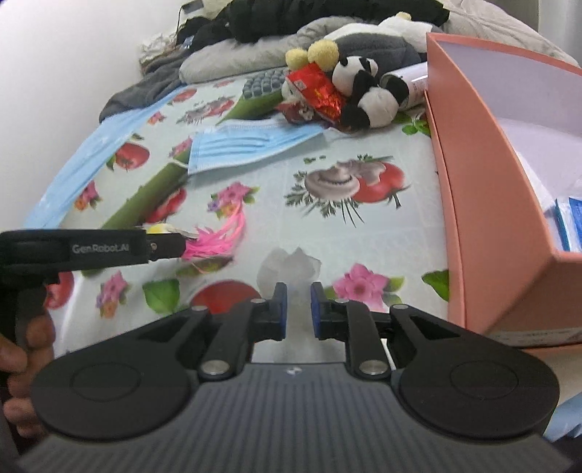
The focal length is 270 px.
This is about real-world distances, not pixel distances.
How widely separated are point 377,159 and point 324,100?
4.47 inches

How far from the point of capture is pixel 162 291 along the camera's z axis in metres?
0.23

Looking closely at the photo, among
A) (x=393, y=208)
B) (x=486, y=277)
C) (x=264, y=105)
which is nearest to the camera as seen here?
(x=486, y=277)

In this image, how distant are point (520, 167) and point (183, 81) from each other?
0.81m

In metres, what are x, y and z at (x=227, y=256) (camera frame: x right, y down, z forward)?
(-0.062, 0.029, 0.240)

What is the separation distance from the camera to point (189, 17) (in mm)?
1493

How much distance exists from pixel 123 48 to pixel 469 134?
6.541 ft

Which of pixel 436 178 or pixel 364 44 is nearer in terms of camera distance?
pixel 436 178

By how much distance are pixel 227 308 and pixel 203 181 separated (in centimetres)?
18.8

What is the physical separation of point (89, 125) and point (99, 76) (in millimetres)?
323

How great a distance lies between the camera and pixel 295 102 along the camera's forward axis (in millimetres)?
342

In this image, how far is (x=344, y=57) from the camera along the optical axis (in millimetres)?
305

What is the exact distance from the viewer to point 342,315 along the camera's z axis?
9.6 centimetres

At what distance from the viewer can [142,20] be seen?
1258 mm

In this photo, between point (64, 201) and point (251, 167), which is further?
point (64, 201)

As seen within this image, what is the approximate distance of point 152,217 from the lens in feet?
1.00

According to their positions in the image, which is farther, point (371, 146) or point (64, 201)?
point (64, 201)

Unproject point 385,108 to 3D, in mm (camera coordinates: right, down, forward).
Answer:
(113, -145, 304)

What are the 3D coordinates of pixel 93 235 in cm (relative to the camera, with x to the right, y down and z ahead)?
(-9.5, 0.5, 10.1)

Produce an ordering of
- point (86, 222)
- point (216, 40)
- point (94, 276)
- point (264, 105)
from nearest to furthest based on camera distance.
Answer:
point (94, 276)
point (86, 222)
point (264, 105)
point (216, 40)

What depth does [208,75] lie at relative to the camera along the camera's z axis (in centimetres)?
61.9

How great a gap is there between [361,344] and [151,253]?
150 millimetres

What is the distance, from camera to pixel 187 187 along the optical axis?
329 millimetres
